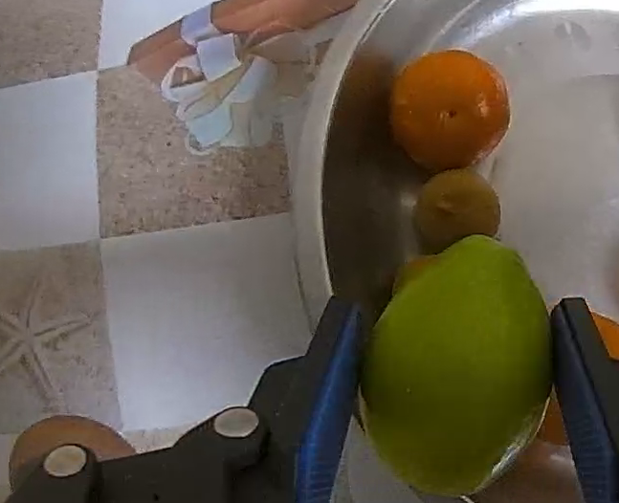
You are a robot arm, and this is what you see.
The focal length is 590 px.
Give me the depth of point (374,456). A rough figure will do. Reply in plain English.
17 centimeters or so.

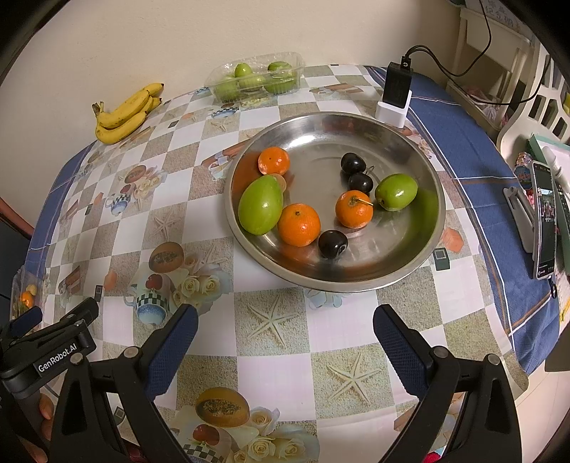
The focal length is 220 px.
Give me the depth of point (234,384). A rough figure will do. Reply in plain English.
17 centimeters or so.

